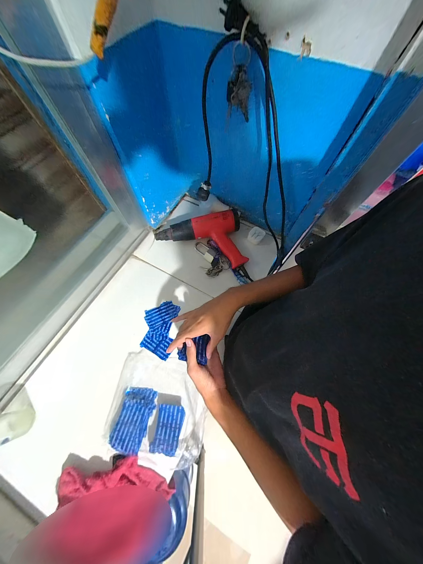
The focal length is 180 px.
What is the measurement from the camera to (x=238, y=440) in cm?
29.5

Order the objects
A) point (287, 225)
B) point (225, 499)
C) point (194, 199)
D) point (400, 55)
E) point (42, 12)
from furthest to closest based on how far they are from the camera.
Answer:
point (225, 499)
point (194, 199)
point (287, 225)
point (400, 55)
point (42, 12)

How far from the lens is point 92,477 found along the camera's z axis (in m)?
0.368

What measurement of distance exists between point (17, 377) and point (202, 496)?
75.0cm

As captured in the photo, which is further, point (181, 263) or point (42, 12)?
point (181, 263)

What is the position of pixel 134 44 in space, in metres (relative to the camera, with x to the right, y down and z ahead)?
(-0.121, -0.372, 0.282)

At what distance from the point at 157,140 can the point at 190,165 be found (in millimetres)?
121

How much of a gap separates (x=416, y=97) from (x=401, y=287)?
0.819 ft

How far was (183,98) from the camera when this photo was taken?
387 mm

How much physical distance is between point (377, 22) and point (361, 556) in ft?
1.779

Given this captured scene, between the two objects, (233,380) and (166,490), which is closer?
(233,380)

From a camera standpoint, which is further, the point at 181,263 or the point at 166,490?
the point at 181,263

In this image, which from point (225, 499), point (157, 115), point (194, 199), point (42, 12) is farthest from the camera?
point (225, 499)

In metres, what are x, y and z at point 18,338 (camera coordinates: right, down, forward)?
(-0.567, 0.167, 0.528)

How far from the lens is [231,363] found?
0.354 metres

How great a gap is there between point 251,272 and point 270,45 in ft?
1.497

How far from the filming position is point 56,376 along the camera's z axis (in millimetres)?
472

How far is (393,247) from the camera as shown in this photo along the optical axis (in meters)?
0.223

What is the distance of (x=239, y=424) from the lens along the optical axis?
30.8 centimetres

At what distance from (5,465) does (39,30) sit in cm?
76.0

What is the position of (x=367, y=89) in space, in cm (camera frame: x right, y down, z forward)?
(24.3, -30.0, 28.0)

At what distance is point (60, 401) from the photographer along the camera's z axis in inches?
17.74

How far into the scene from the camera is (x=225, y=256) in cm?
56.9
